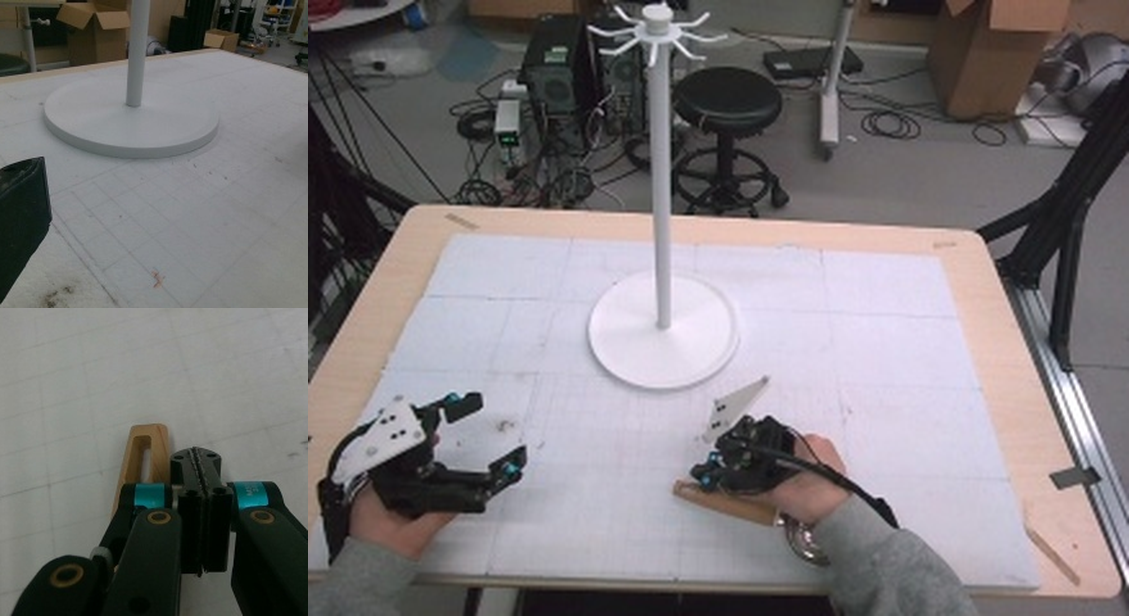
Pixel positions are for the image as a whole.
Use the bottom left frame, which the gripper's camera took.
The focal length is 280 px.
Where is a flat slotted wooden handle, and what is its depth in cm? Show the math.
Location: (140, 457)
Opposite edges: (122, 467), (168, 476)
Span in pixels = √((168 - 122)² + (476 - 467)²) = 47 px
Real span ≈ 1.7 cm
Depth = focal length · real span / span in pixels = 280 · 1.7 / 47 = 10.1 cm
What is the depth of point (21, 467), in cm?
12.6
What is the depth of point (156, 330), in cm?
14.2
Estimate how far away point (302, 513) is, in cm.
10.5
